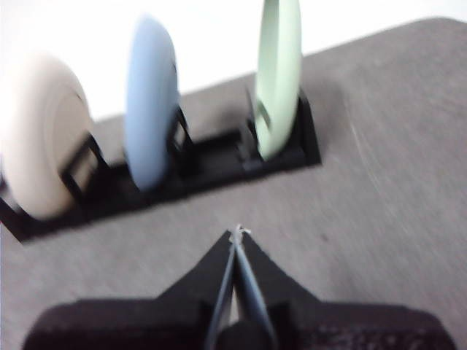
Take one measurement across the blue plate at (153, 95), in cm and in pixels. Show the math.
Real size ≈ 18.4 cm
Opposite edges: (145, 190), (158, 23)
Size in pixels = √((158 − 145)² + (190 − 23)²) = 168 px
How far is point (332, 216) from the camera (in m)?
0.307
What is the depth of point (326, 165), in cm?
37.2
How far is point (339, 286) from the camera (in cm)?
24.7
